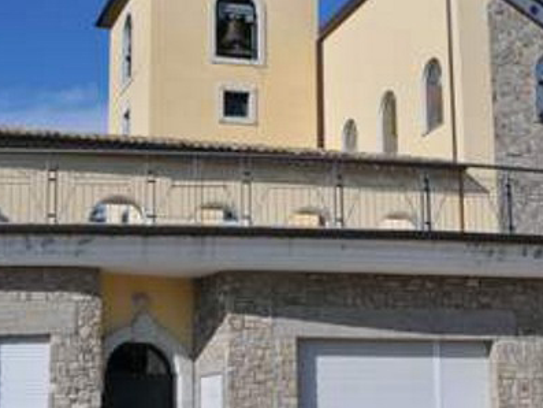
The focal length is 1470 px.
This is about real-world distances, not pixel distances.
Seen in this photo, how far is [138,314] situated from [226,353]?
1538mm

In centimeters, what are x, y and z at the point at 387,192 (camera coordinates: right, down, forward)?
(193, -19, 2447)

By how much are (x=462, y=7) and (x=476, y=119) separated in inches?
83.7

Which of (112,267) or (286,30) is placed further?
(286,30)

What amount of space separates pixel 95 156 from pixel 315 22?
35.3 feet

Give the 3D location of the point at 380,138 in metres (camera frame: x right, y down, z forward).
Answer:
(2.20, -1.31, 29.61)

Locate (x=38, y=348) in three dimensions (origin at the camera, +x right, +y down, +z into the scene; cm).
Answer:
(-304, 189, 1973)

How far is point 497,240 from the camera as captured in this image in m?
20.3

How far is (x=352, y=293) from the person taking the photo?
2042cm

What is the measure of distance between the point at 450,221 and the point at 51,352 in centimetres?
781

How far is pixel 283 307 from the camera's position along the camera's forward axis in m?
20.1

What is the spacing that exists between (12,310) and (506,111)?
10329 mm

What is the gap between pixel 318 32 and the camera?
32.6 m

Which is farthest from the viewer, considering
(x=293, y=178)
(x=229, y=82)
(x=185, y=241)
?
(x=229, y=82)

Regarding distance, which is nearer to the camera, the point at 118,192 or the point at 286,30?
the point at 118,192

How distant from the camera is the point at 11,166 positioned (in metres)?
22.7

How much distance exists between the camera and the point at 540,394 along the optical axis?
827 inches

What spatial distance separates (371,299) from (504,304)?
79.8 inches

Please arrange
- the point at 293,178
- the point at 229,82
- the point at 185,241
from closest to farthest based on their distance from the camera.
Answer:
1. the point at 185,241
2. the point at 293,178
3. the point at 229,82

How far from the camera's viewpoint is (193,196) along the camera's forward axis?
22910 millimetres

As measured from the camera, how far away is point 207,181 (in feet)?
75.8

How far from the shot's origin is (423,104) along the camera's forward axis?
27.7m
